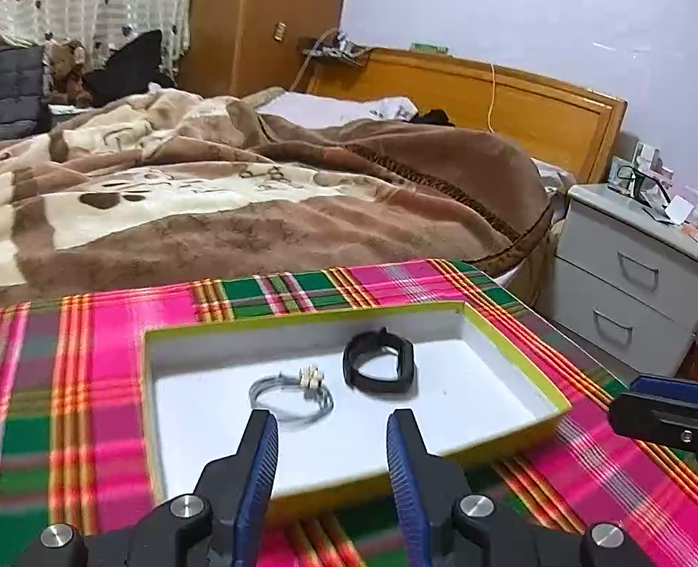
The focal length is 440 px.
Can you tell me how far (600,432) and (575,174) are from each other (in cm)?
108.9

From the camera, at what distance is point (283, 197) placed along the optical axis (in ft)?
2.83

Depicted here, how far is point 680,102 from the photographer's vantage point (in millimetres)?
957

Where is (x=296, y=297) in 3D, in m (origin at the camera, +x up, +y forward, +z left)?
(-0.014, 0.426, 0.051)

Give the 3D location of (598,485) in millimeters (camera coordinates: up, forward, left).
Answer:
(-144, 259, -184)

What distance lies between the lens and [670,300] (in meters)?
0.75

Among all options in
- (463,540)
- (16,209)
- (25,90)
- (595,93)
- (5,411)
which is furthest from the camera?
(25,90)

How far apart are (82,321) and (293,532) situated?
0.854ft

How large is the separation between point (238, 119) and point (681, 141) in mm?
1362

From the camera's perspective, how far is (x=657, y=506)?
0.24 metres

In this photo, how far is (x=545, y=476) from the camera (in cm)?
26.4

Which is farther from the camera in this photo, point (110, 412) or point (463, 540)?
point (110, 412)

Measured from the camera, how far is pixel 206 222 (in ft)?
2.24

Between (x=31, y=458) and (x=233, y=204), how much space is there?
61.4 cm

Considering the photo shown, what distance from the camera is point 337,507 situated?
0.22 m

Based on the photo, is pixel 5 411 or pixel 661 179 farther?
pixel 661 179

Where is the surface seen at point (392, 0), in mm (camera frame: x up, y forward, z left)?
(1286, 1696, -202)

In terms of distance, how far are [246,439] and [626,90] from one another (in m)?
1.47

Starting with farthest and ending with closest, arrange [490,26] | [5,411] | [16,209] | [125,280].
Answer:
[490,26], [16,209], [125,280], [5,411]

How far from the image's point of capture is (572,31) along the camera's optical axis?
1159mm

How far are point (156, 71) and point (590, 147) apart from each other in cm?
224.1

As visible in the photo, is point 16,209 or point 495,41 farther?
point 495,41

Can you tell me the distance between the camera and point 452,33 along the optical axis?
1.51 metres
